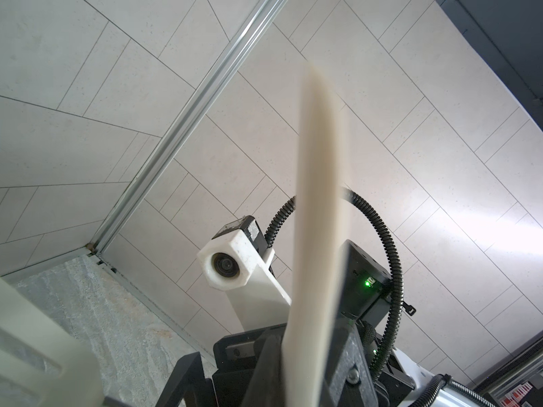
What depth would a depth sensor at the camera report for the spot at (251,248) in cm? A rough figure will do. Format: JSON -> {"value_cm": 16}
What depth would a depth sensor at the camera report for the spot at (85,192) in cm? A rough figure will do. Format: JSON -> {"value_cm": 47}
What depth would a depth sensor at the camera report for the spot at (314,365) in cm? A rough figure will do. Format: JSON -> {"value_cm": 6}
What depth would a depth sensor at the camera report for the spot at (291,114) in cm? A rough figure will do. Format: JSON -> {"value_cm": 54}
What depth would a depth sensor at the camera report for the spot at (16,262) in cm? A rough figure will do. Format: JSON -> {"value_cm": 45}
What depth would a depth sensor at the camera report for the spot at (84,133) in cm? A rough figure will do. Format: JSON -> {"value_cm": 38}
